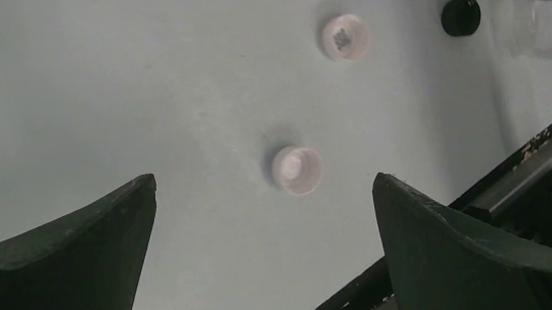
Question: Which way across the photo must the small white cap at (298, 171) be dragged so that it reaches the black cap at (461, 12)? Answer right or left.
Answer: Right.

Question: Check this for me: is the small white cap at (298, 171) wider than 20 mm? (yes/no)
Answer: Yes.

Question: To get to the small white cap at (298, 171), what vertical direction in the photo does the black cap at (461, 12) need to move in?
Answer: Down.

